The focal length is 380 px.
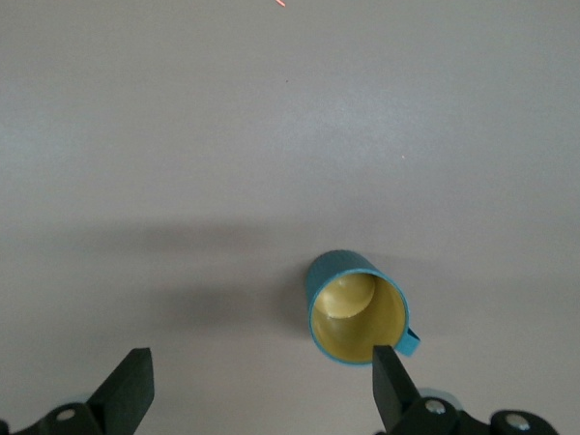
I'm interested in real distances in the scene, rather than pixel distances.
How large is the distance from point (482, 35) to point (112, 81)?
37.3 cm

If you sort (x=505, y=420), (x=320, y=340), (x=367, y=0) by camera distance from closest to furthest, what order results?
(x=505, y=420) → (x=320, y=340) → (x=367, y=0)

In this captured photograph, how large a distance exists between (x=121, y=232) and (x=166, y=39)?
0.661 feet

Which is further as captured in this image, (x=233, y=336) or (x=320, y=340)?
(x=233, y=336)

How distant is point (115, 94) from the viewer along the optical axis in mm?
374

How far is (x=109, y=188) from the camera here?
0.384 metres

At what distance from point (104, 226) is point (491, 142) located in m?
0.409

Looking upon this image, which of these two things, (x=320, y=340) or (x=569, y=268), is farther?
(x=569, y=268)

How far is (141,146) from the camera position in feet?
1.245

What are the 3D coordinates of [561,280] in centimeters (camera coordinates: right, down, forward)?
(28.9, 6.8, 39.7)

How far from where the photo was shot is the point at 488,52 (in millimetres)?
371

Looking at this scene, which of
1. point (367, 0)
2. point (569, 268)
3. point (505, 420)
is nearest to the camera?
point (505, 420)

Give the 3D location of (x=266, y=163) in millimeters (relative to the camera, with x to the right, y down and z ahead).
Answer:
(-24, -55, 382)

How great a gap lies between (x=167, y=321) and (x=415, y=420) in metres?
0.348

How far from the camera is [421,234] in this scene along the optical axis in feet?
1.284

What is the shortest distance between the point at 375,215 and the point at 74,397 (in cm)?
38.5

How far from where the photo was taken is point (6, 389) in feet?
1.335

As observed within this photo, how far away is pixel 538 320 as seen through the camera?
402mm

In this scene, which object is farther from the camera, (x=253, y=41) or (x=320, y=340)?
(x=253, y=41)

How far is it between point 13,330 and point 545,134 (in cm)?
59.9

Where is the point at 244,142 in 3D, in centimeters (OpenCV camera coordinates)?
(-4.7, -7.6, 38.0)

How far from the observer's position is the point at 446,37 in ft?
1.212

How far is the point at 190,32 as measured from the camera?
368 millimetres
